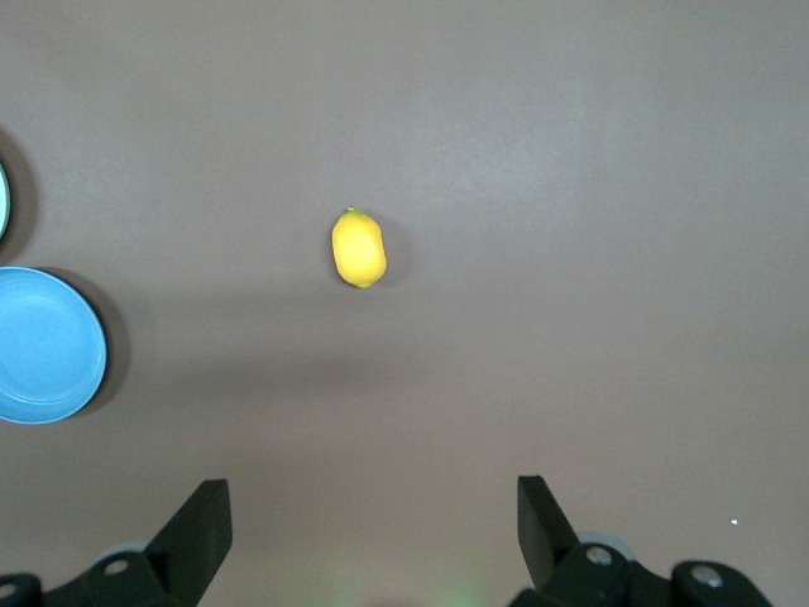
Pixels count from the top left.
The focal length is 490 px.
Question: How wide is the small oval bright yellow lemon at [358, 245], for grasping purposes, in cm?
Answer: It measures about 5.3 centimeters.

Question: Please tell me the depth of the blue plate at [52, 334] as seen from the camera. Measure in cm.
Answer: I'd estimate 60.5 centimeters.

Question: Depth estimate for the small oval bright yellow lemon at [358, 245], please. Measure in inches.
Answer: Depth: 20.9 inches.

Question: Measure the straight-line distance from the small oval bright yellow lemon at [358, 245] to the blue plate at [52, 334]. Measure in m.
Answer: Best guess: 0.410 meters.

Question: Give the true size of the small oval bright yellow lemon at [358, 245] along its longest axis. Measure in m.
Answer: It measures roughly 0.092 meters.

